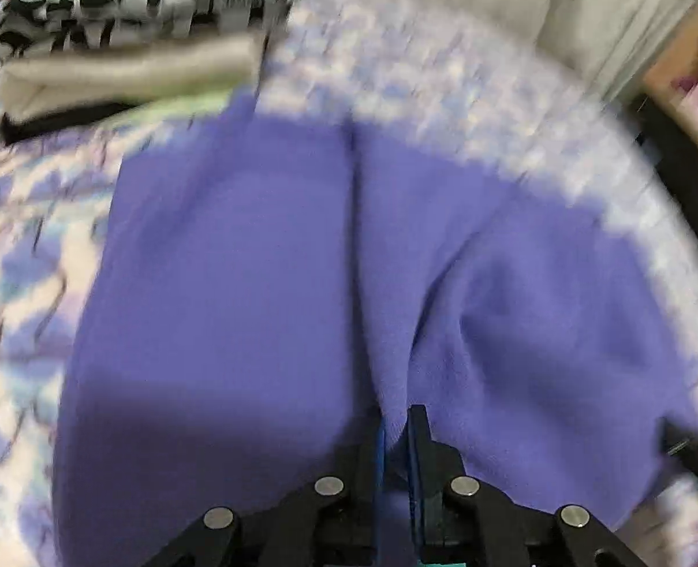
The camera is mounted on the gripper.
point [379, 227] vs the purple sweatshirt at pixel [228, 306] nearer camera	purple sweatshirt at pixel [228, 306]
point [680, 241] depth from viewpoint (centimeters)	47
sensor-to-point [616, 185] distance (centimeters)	46
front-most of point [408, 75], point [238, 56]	point [238, 56]
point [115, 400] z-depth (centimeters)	11
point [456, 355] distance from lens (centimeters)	14
